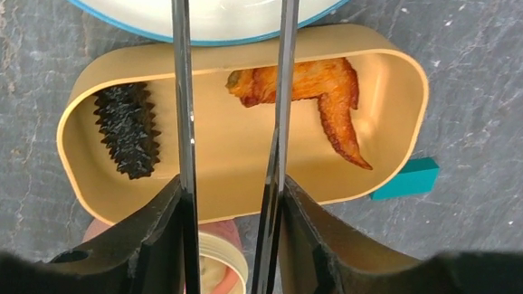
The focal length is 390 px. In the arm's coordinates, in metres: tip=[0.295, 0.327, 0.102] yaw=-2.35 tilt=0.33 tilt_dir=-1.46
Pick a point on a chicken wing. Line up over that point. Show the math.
Chicken wing: at (325, 80)
Spot straight below the gripper: (201, 75)
Offset right in the image ≈ 0.065 m
Offset up in the image ≈ 0.000 m
Image right, in the arm's axes = (cos(yaw), sin(yaw)) = (cos(-2.35), sin(-2.35)) = (-0.703, -0.711)
Image up, in the arm's axes = (-sin(yaw), cos(yaw)) = (0.711, -0.703)
Move = offset right × image right + offset up × image up = 0.065 × (-0.703, -0.711) + 0.000 × (0.711, -0.703) = (-0.046, -0.046) m
New position = tip + move = (0.295, 0.327) + (-0.046, -0.046) = (0.249, 0.281) m
Distance to move = √((-0.046)² + (-0.046)²) = 0.065 m
Lined up already (within 0.02 m)? 0.065 ≥ 0.02, so no
